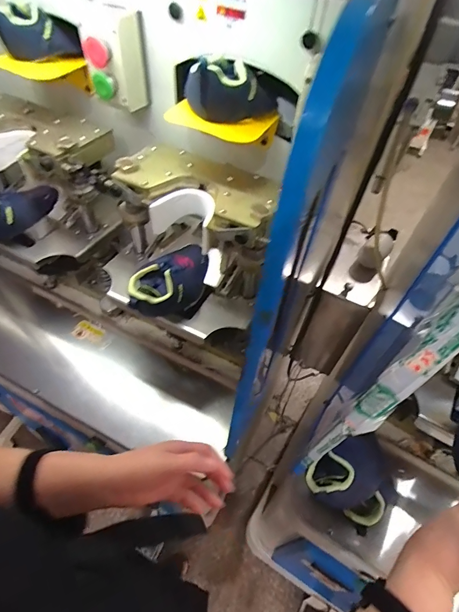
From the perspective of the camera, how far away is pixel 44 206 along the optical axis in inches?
28.79

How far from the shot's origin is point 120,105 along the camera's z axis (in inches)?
24.17

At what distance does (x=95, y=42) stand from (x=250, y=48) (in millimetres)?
231

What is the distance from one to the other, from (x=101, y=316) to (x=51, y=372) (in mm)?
532

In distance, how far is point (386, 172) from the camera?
602 millimetres

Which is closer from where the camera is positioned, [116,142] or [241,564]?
[116,142]

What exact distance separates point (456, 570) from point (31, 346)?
3.899 feet

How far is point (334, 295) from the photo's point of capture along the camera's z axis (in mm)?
736

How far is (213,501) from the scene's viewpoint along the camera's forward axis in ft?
1.351

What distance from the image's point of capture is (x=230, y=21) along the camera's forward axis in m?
0.514

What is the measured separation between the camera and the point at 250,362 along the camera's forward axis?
36.8 centimetres

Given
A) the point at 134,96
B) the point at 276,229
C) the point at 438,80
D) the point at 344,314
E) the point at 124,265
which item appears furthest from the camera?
the point at 344,314

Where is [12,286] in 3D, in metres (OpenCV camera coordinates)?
(-0.590, -0.049, 0.926)

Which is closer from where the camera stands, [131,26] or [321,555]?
[131,26]

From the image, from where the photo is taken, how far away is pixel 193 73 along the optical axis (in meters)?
0.496

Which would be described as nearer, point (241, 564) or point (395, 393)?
point (395, 393)

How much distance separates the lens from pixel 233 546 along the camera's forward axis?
1.163m

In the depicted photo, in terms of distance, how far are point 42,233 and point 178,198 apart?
1.142ft

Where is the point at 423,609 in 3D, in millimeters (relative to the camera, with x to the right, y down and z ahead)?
(183, 287, 294)

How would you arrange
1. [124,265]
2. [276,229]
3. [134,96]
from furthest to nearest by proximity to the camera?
[124,265] > [134,96] > [276,229]

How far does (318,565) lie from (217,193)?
28.91 inches

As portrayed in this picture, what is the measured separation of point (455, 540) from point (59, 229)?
2.692 ft

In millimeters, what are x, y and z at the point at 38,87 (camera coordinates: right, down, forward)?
(-352, -400, 660)
